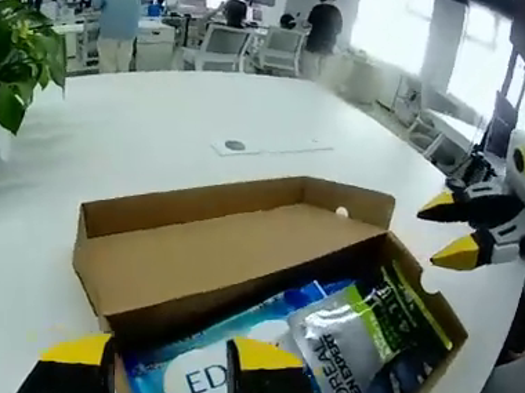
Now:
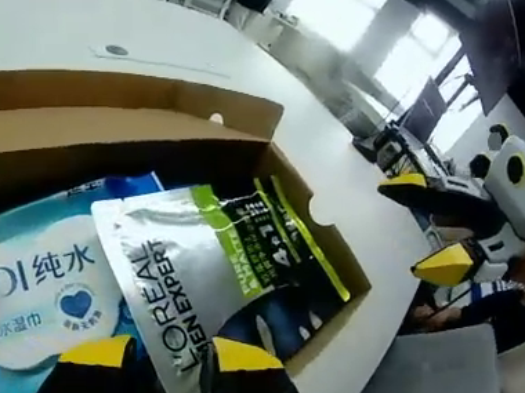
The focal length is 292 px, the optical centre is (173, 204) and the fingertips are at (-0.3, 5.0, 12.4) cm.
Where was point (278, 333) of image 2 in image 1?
[403, 382]
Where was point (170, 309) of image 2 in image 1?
[339, 377]
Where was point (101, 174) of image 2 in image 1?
[280, 289]
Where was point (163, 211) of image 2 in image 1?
[328, 311]
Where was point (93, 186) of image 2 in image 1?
[277, 299]
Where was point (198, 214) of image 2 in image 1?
[349, 308]
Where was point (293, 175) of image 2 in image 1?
[407, 257]
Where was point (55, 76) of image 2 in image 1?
[206, 192]
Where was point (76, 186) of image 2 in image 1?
[264, 301]
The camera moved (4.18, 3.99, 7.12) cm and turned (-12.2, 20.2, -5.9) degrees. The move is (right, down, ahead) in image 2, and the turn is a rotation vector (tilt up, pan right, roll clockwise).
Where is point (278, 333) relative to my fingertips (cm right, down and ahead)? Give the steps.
Same point in image 1: (403, 382)
Lens distortion: too large to triangulate
Depth by eye ≈ 14.9 cm
Right of the camera ≈ 6.1 cm
Down from the camera ≈ 7.4 cm
From the fingertips = (right, down, depth) - fingertips = (6.1, 7.4, 14.9) - (-0.3, 5.0, 12.4) = (6.4, 2.4, 2.5) cm
Between the fingers? no
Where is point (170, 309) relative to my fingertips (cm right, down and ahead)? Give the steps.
Same point in image 1: (339, 377)
Lens distortion: too large to triangulate
Depth by eye ≈ 13.0 cm
Right of the camera ≈ -0.1 cm
Down from the camera ≈ 4.9 cm
From the fingertips = (right, down, depth) - fingertips = (-0.1, 4.9, 13.0) - (-0.3, 5.0, 12.4) = (0.2, -0.1, 0.6) cm
Between the fingers? maybe
